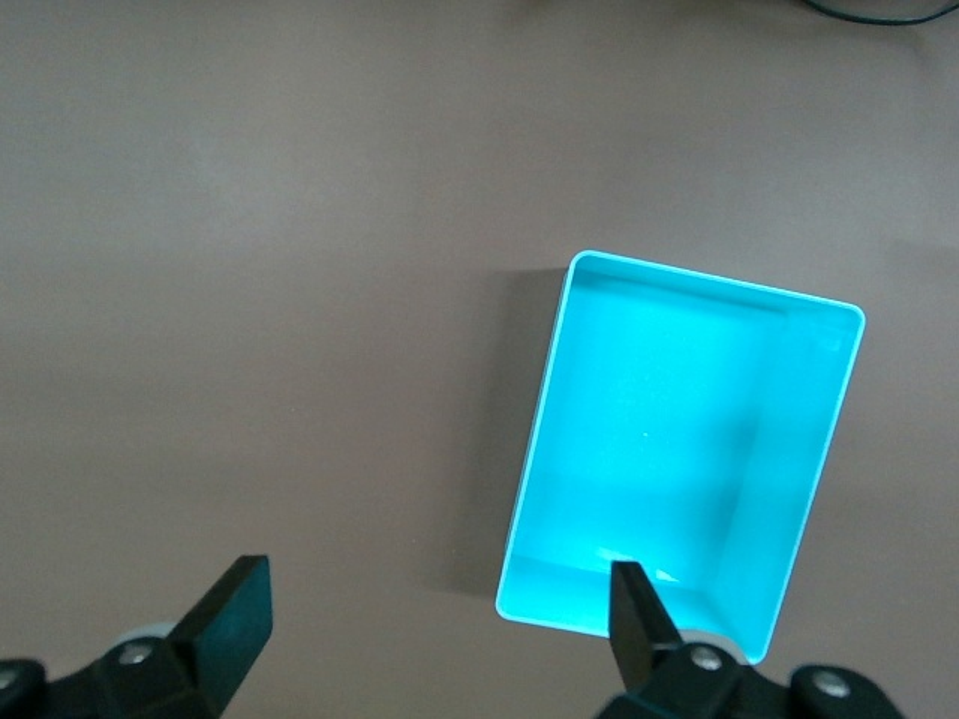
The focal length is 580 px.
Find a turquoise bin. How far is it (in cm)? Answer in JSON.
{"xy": [694, 385], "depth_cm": 57.1}
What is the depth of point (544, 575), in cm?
57.6
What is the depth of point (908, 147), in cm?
53.7
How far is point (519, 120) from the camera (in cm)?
53.9
